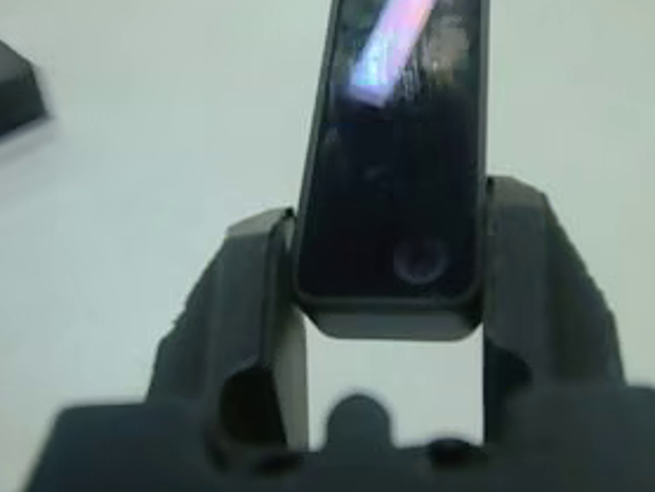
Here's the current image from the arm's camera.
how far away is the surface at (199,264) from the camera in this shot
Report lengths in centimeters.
The camera sees the surface at (199,264) at a depth of 25.1 cm.
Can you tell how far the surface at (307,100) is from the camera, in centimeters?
The depth of the surface at (307,100) is 33.0 cm.
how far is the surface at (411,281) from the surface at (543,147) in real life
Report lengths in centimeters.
Straight-line distance, the surface at (543,147) to the surface at (411,281): 23.9 cm.
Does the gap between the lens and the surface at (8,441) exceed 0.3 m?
no
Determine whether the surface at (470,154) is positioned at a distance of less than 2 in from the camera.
no
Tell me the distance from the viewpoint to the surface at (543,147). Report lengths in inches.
The surface at (543,147) sits 12.3 in from the camera.
